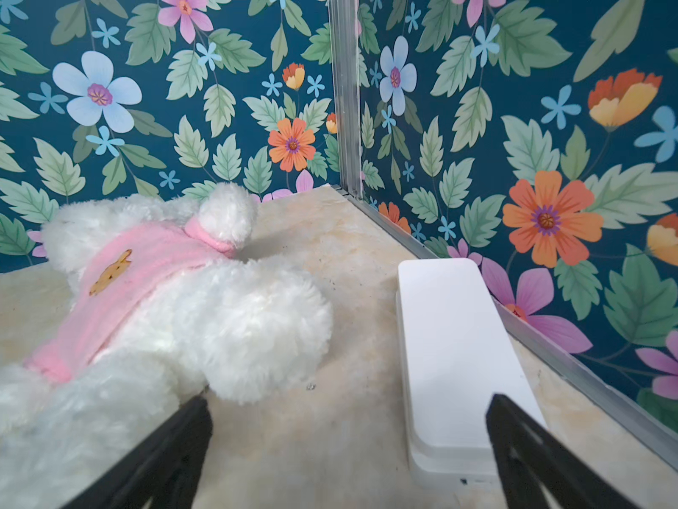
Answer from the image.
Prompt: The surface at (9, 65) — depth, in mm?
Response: Approximately 330 millimetres.

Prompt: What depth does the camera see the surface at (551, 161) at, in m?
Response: Its depth is about 0.245 metres.

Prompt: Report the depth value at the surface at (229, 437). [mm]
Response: The surface at (229, 437) sits about 198 millimetres away.

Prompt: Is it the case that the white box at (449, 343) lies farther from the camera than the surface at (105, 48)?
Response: no

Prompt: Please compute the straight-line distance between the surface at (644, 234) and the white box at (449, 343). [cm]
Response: About 16.2 centimetres, straight-line.

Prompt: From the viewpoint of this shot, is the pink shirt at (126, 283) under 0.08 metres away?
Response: no

